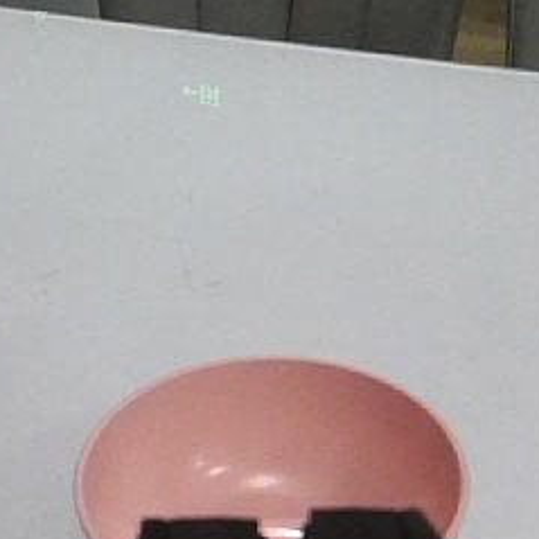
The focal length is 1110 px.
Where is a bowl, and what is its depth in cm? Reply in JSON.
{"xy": [242, 438], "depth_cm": 43.6}
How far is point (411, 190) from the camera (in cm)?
70.1
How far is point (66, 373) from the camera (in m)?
0.529
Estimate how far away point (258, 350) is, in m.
0.545
